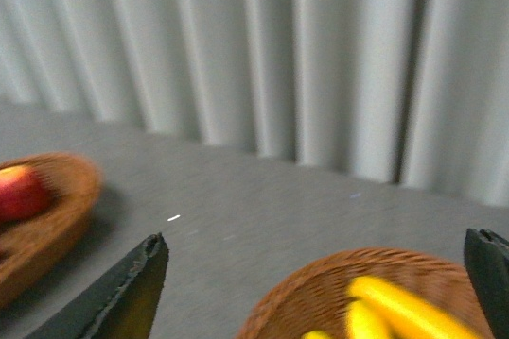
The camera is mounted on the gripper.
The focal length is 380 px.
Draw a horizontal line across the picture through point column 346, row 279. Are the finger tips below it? no
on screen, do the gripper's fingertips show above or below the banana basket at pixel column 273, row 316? above
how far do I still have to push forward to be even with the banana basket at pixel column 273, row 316 approx. 5.5 inches
